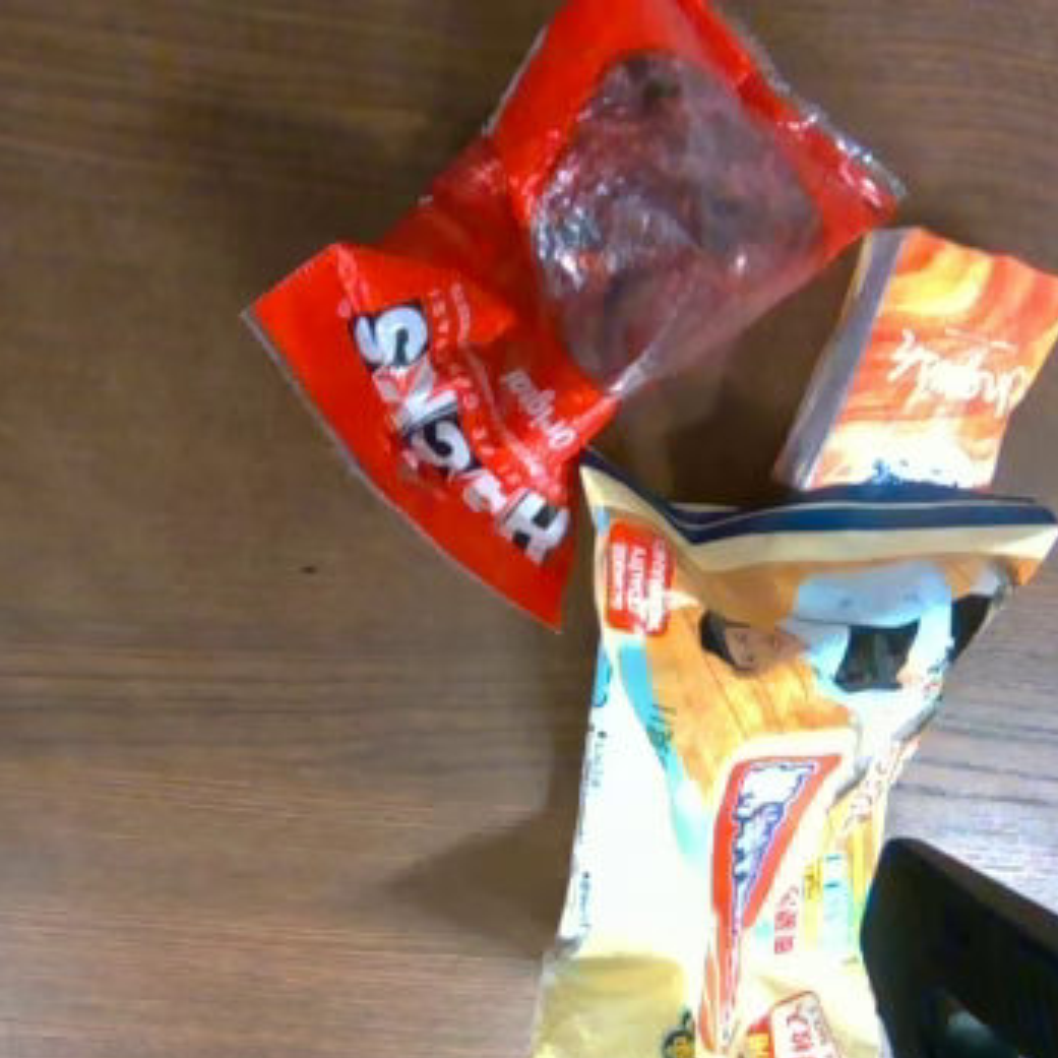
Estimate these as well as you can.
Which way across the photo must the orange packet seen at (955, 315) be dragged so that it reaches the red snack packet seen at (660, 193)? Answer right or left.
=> Left.
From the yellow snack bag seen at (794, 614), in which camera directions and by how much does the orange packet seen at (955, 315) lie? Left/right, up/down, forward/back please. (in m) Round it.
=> 0.05 meters right, 0.08 meters up and 0.01 meters forward.
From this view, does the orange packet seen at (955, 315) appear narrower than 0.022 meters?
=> No.
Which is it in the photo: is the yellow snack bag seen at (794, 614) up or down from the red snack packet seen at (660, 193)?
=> Down.
